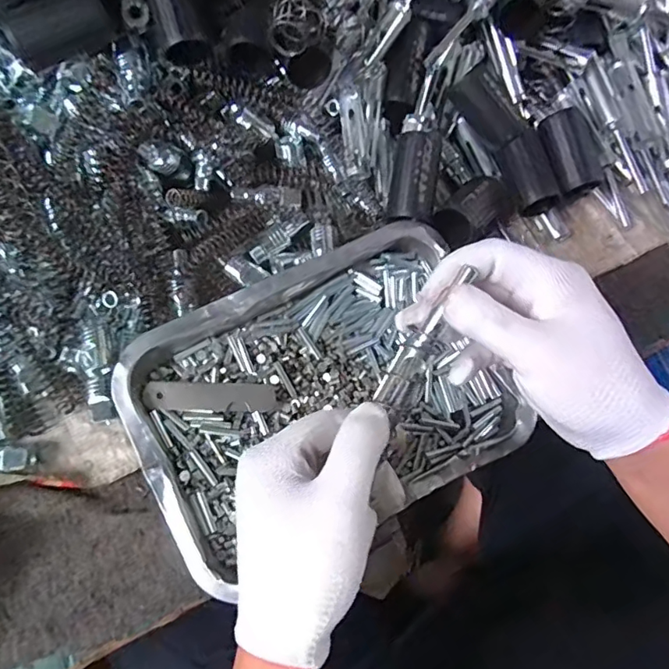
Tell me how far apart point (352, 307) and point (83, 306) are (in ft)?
0.635

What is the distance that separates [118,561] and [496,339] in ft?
0.929

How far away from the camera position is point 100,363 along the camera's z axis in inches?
13.90

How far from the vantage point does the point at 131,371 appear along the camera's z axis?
0.338m

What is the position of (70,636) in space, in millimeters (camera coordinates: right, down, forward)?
(-168, 192, 324)

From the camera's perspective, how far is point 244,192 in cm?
37.8

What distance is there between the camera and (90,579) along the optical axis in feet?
1.099

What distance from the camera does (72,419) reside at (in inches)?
14.61

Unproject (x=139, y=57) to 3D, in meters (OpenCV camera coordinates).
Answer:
(-0.133, -0.189, 0.347)

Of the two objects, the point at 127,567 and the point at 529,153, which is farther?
the point at 529,153

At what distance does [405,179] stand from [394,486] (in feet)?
0.702

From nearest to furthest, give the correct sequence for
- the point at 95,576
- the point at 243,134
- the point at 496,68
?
1. the point at 95,576
2. the point at 243,134
3. the point at 496,68

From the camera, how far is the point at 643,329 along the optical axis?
1.319ft

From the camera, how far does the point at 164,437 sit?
34.6 cm

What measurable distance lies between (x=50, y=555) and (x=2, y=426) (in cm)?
9.5

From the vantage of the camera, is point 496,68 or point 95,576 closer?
point 95,576

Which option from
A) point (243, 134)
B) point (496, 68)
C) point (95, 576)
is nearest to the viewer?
point (95, 576)

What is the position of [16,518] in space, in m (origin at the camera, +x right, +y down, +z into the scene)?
(-0.211, 0.122, 0.338)

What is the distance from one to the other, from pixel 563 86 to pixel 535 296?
0.260m

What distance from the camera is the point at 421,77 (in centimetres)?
39.5

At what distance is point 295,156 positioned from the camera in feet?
1.264

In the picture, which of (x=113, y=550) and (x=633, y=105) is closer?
(x=113, y=550)

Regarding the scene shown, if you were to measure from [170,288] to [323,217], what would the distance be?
0.125 m
